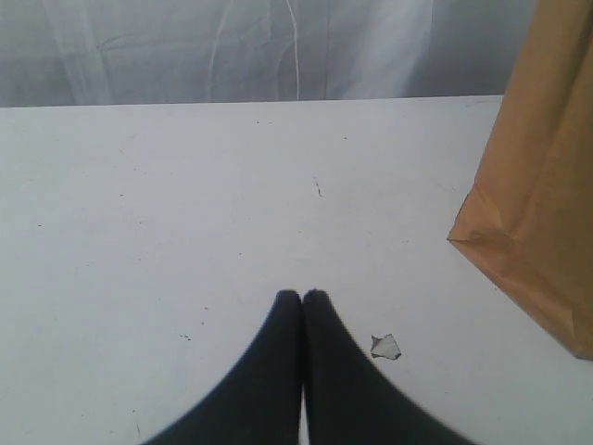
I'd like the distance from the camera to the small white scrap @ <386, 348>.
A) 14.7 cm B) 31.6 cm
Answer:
B
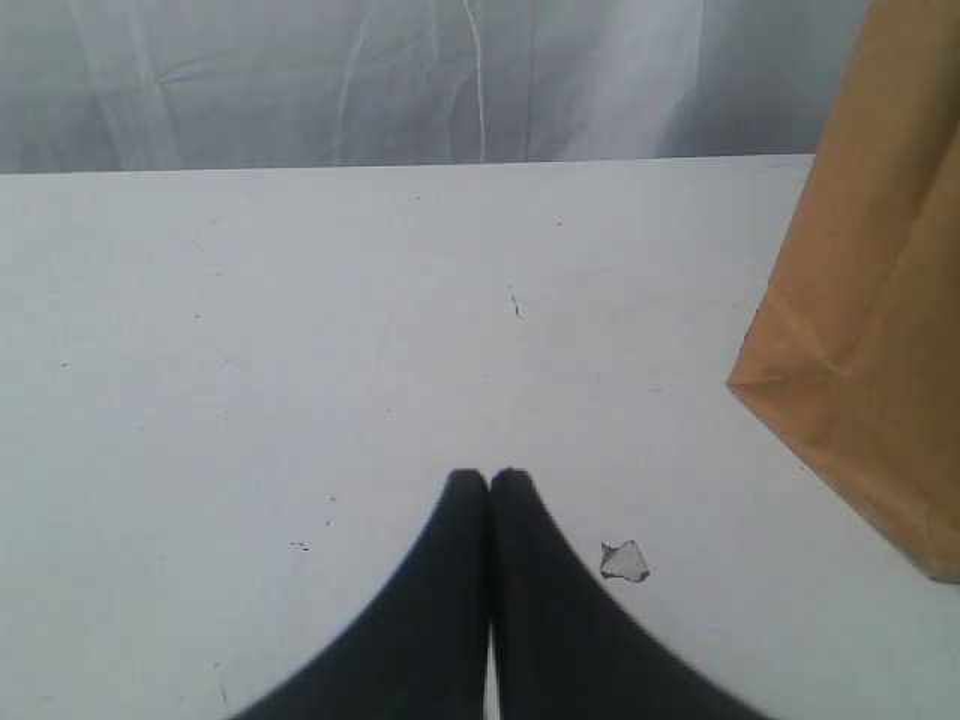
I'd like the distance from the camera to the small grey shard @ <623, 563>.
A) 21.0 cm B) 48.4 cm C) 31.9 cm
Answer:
C
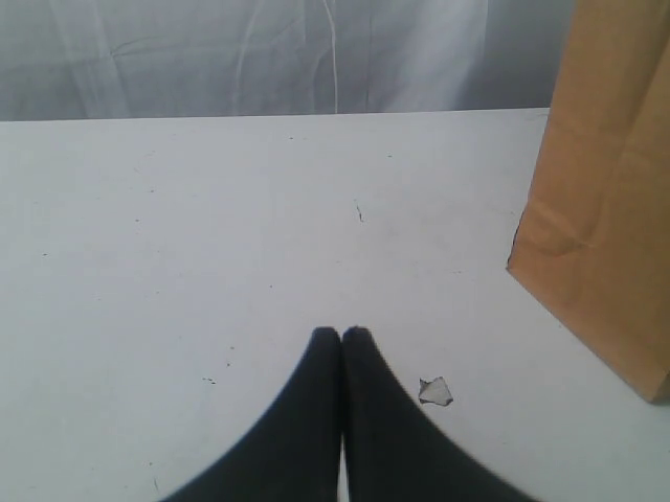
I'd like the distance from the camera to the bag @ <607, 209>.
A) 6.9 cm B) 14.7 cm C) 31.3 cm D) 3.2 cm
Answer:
C
